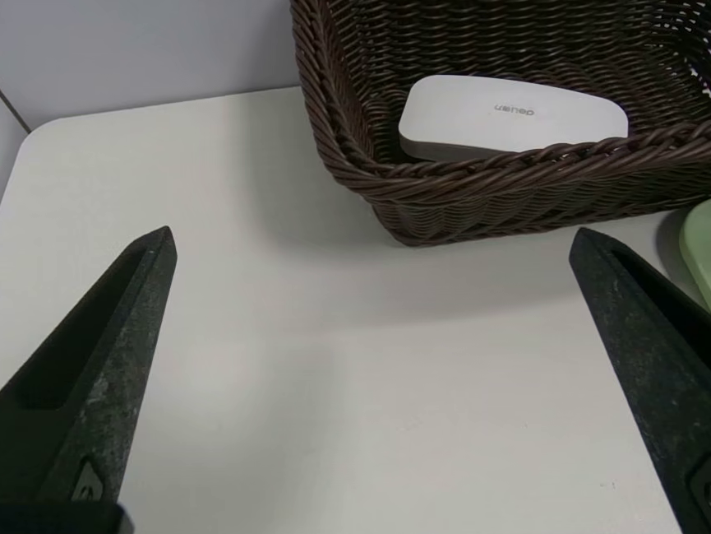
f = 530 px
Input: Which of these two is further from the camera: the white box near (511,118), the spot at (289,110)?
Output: The spot at (289,110), by depth.
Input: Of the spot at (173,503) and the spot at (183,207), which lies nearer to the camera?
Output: The spot at (173,503) sits closer.
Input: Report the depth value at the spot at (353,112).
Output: 13.0 inches from the camera.
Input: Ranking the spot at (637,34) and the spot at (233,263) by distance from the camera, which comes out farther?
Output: That would be the spot at (637,34).
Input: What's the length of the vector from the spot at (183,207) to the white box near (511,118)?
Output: Close to 8.4 inches.
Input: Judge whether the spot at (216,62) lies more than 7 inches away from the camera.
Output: yep
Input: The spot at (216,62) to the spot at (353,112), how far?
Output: About 5.1 inches apart.
